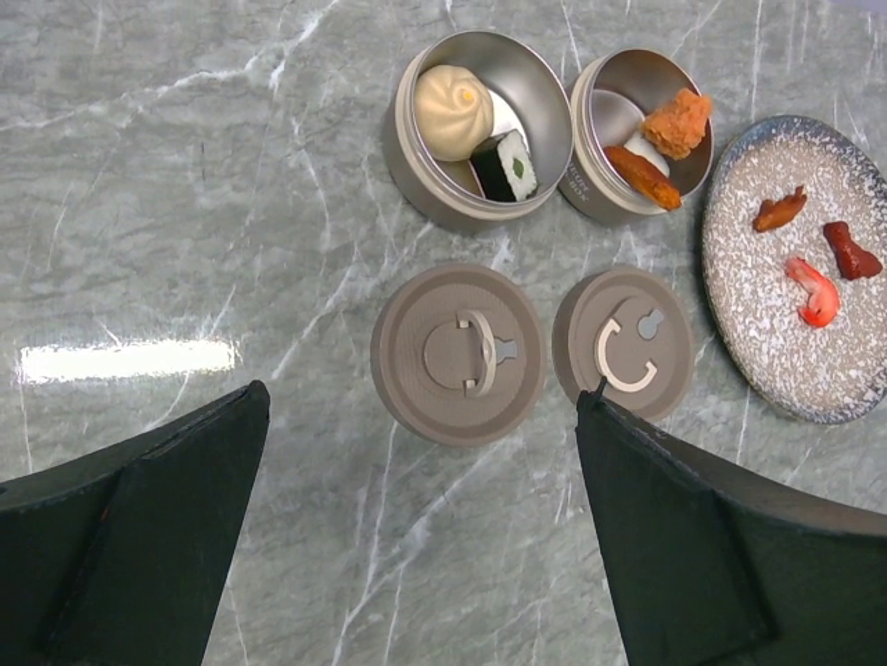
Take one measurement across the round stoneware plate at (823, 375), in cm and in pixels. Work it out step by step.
Physical size ~ 26.4 cm
Edge pixels: (794, 117), (794, 415)
Apparent size = 415 - 117 = 298 px
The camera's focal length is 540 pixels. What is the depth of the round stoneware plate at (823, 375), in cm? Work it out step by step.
Depth = focal length * physical size / apparent size = 540 * 26.4 / 298 = 47.8 cm
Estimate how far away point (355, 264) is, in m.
0.339
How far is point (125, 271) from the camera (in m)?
0.291
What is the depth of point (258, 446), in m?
0.143
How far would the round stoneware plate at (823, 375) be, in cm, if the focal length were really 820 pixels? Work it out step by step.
Depth = focal length * physical size / apparent size = 820 * 26.4 / 298 = 72.6 cm
